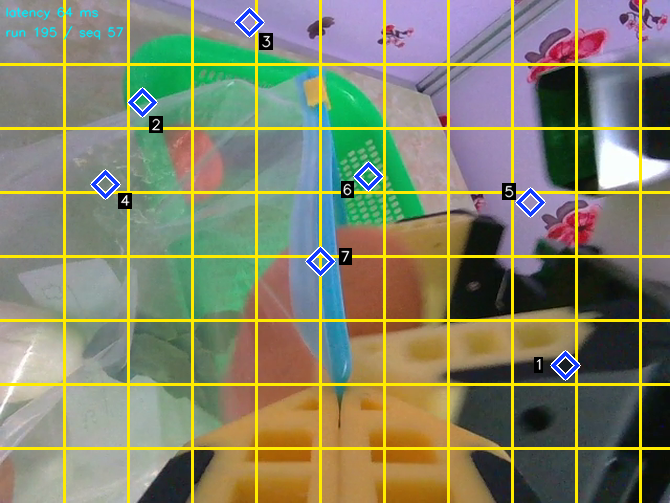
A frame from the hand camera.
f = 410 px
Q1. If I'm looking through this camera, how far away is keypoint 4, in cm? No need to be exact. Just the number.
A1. 27

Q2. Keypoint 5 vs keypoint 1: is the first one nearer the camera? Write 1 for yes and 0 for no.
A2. 0

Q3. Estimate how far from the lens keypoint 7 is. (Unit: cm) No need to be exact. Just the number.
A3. 9

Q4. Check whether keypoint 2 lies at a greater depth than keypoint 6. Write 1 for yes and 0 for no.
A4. 0

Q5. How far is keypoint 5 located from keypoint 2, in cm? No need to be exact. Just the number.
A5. 66

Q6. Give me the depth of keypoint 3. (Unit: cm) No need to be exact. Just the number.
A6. 52

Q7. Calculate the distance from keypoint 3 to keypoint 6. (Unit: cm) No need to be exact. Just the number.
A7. 27

